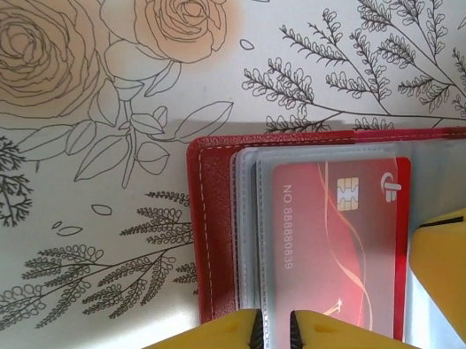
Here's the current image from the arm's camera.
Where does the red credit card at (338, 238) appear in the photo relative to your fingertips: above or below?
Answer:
above
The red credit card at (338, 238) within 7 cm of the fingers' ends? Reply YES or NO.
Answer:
YES
